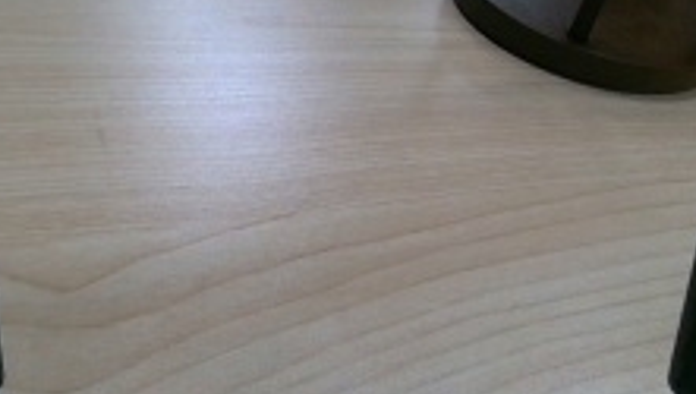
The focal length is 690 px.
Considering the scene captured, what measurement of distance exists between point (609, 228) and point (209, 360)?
0.391ft

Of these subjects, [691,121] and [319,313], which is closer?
[319,313]

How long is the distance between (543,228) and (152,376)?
0.112 meters

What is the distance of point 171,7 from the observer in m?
0.235

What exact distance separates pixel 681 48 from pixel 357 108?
130 mm

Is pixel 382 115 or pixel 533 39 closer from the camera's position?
pixel 382 115

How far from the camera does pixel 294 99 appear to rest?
21.0cm

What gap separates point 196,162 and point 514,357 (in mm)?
92

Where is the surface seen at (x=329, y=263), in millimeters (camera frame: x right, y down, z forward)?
(-5, 16, 163)

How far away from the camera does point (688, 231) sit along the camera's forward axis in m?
0.203

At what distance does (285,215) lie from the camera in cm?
17.2

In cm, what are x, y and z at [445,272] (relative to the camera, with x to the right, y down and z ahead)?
(2.3, 1.9, 16.9)

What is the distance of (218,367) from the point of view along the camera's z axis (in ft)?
0.442

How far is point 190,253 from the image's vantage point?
0.155 metres

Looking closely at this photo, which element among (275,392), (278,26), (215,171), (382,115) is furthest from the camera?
(278,26)

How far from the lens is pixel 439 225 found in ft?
0.597

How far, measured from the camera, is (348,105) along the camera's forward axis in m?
0.214

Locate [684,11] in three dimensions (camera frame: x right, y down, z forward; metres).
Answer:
(0.130, -0.072, 0.290)

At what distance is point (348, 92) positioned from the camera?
0.219 meters

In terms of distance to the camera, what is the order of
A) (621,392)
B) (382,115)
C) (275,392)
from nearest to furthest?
(275,392)
(621,392)
(382,115)

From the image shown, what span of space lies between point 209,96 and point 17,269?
82 millimetres

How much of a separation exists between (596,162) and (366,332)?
10.7 centimetres

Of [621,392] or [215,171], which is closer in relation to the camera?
[621,392]
